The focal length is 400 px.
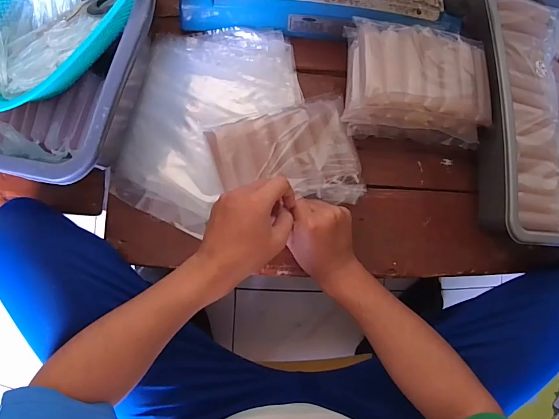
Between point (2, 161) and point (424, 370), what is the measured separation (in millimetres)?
498

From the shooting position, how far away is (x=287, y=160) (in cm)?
48.2

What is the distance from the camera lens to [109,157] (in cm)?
48.5

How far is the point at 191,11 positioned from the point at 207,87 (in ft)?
0.36

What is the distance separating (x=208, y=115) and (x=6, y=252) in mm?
308

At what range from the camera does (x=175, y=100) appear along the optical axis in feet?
1.67

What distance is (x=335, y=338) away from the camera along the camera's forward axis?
2.534 ft

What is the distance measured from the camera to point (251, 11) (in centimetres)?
48.9

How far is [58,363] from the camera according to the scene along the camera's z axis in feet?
1.08

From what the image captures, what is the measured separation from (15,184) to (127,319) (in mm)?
298

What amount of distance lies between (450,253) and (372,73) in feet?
0.87

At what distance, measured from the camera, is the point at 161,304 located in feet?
1.20

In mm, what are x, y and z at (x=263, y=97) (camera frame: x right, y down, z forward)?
(-20, -148, 515)

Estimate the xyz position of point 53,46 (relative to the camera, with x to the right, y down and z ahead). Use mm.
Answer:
(-273, -198, 398)

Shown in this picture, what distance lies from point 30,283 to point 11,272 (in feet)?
0.10

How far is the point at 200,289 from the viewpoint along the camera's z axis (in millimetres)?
376

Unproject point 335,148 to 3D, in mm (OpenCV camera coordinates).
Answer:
(70, -76, 495)

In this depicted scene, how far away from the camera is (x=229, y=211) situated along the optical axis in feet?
1.27
